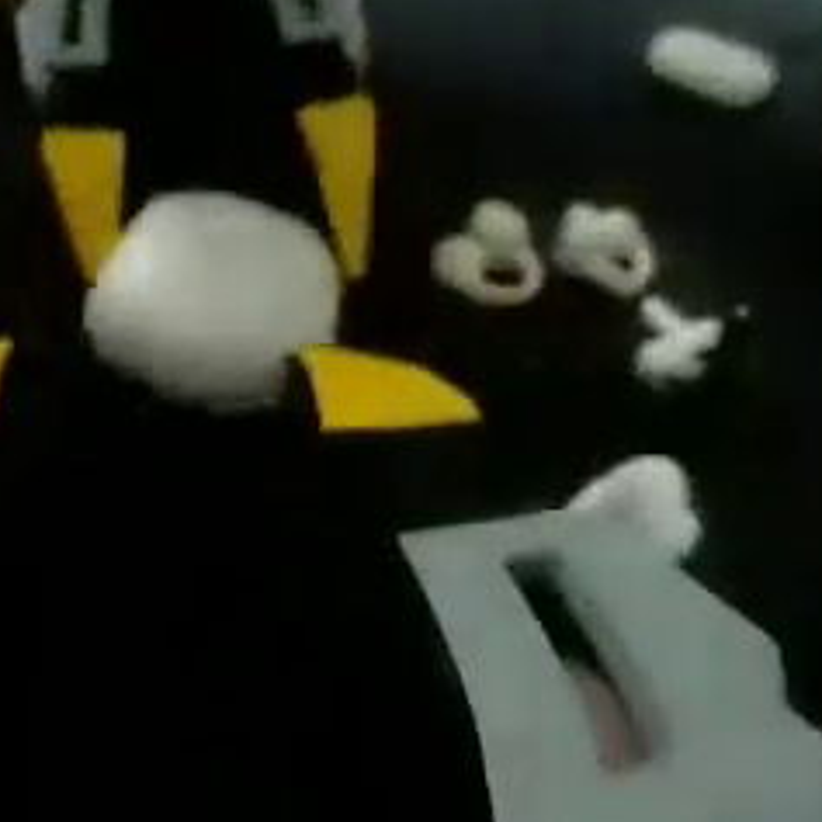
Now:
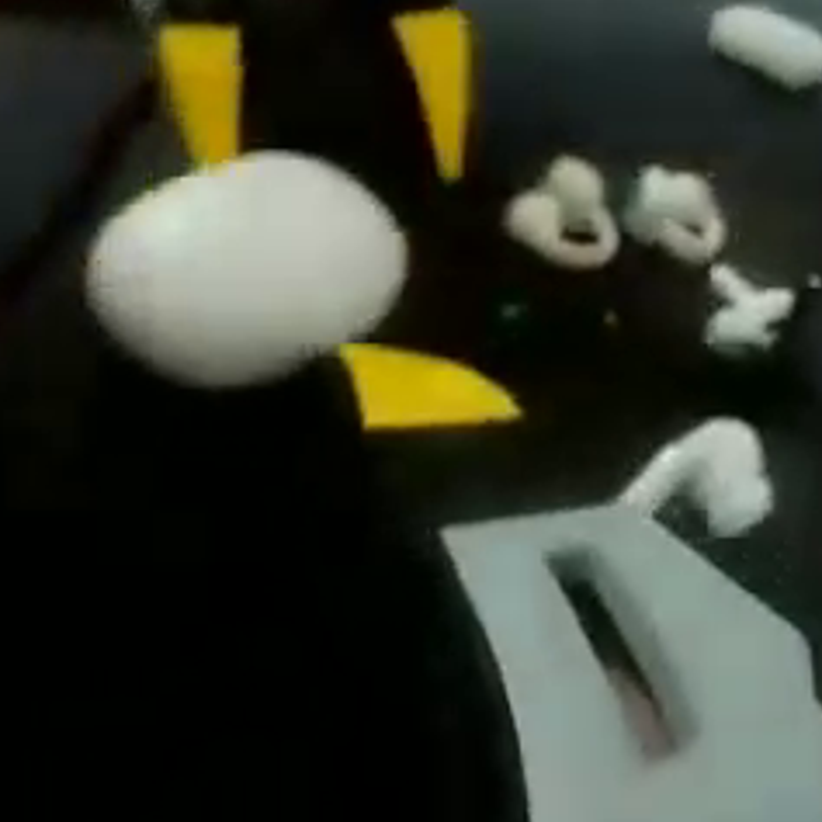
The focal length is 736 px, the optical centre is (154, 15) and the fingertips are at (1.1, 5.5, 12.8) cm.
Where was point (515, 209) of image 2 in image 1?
[440, 253]
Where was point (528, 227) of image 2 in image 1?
[453, 270]
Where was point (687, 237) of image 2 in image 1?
[616, 271]
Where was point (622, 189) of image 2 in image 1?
[548, 227]
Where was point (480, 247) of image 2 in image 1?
[404, 293]
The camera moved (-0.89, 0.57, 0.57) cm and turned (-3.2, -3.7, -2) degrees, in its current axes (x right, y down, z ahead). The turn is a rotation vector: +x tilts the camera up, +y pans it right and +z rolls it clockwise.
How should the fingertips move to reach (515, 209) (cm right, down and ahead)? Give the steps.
In image 1: (440, 253)
Lens distortion: too large to triangulate
Depth ≈ 16.5 cm
Right of the camera ≈ 9.1 cm
Down from the camera ≈ 4.9 cm
Offset = (right, down, depth) - fingertips = (9.1, 4.9, 16.5) - (1.1, 5.5, 12.8) = (8.0, -0.6, 3.7) cm
Between the fingers? no
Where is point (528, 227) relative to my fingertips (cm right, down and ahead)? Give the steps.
In image 1: (453, 270)
Lens distortion: too large to triangulate
Depth ≈ 15.9 cm
Right of the camera ≈ 9.2 cm
Down from the camera ≈ 5.2 cm
Offset = (right, down, depth) - fingertips = (9.2, 5.2, 15.9) - (1.1, 5.5, 12.8) = (8.1, -0.3, 3.1) cm
Between the fingers? no
